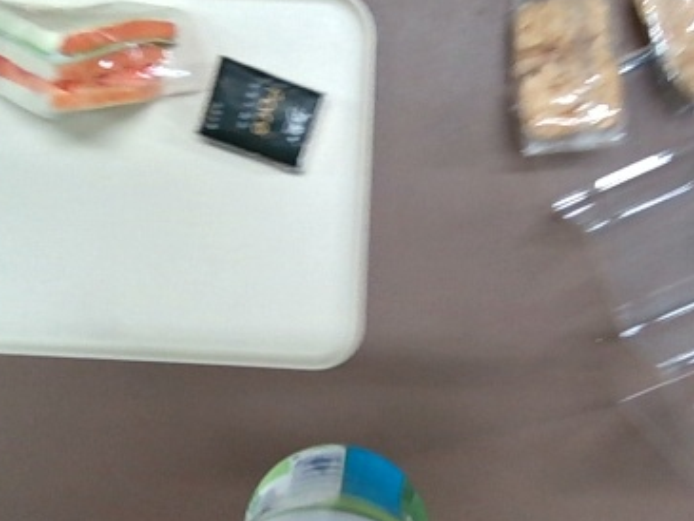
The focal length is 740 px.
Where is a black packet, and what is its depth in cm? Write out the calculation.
Location: (263, 116)
Edge pixels: (212, 96), (311, 131)
Span in the image = √((311 - 212)² + (131 - 96)²) = 105 px
Real span ≈ 6.9 cm
Depth = focal length × real span / span in the image = 740 × 6.9 / 105 = 48.6 cm
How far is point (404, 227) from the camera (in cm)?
53.1
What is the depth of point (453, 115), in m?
0.513
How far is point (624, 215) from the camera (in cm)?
52.5
